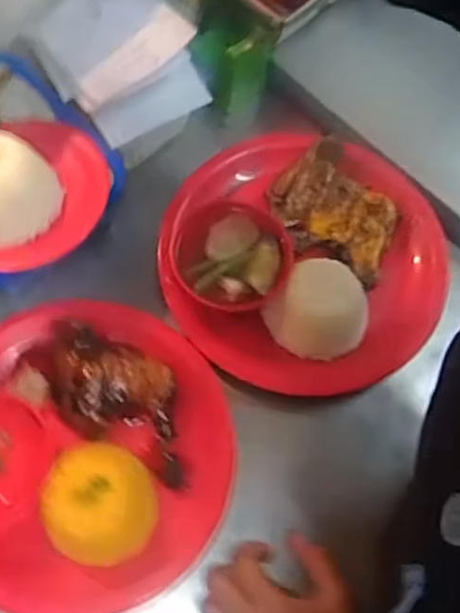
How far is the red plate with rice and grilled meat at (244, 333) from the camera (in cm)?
60.7
